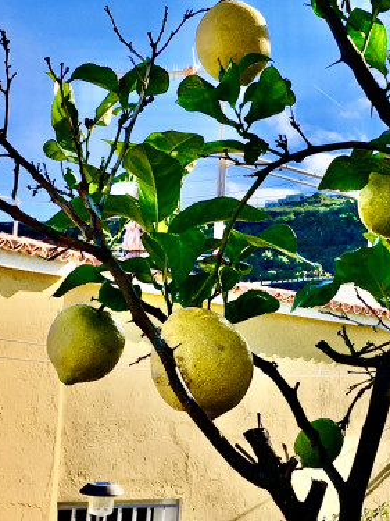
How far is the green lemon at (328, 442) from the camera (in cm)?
92.8
